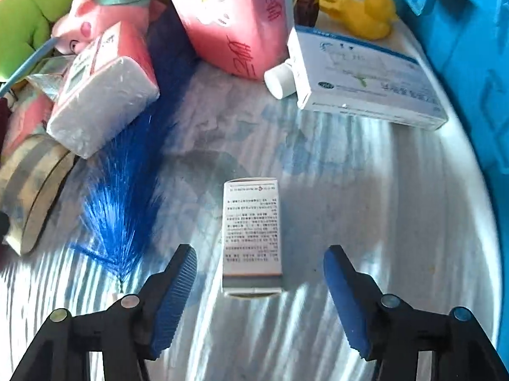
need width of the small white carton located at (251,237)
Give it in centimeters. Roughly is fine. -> 3 centimeters
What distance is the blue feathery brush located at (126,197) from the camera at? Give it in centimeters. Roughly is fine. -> 15 centimeters
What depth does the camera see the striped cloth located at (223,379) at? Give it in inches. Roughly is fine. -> 5 inches
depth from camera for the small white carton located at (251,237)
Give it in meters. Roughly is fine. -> 0.12 meters
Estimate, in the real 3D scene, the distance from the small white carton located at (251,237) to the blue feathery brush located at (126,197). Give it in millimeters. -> 83 millimeters
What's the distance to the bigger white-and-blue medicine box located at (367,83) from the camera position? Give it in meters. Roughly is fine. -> 0.15 meters
